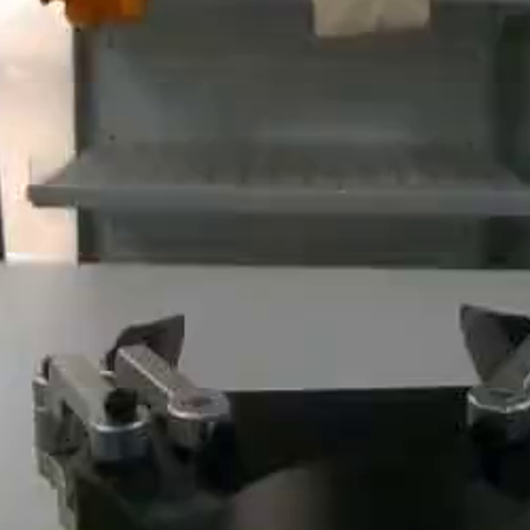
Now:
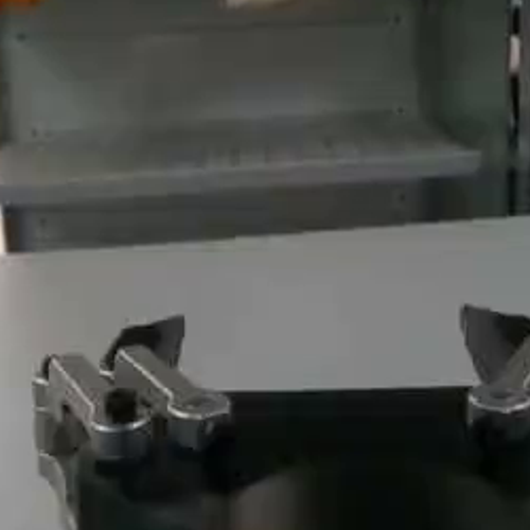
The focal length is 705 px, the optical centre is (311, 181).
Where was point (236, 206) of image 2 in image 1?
[301, 226]
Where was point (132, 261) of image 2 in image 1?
[228, 279]
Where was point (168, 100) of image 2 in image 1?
[245, 118]
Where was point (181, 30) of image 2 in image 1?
[263, 52]
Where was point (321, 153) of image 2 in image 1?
[393, 183]
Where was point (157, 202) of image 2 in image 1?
[226, 216]
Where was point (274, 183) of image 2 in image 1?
[346, 209]
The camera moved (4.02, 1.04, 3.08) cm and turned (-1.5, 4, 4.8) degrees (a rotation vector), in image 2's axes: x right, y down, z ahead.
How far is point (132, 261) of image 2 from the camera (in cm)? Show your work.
Same point in image 1: (228, 279)
Lens distortion: small
Corrected for the turn = (228, 279) rotated by (1.5, -4, -4.8) degrees = (186, 270)
Disparity in x = 186 - 132 = 54 px
Pixels from centre = 186 - 311 = -125 px
Depth = (focal length × move right - pixels from centre × move ahead) / disparity = (705 × 4.02 - (-125) × 3.08) / 54 = (2834.1 - (-385)) / 54 = 3219.1 / 54 = 59.6 cm
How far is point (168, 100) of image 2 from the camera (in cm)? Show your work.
Same point in image 1: (245, 118)
Lens distortion: small
Corrected for the turn = (245, 118) rotated by (1.5, -4, -4.8) degrees = (189, 107)
Disparity in x = 189 - 168 = 21 px
Pixels from centre = 189 - 311 = -122 px
Depth = (focal length × move right - pixels from centre × move ahead) / disparity = (705 × 4.02 - (-122) × 3.08) / 21 = (2834.1 - (-375.76)) / 21 = 3209.86 / 21 = 152.9 cm
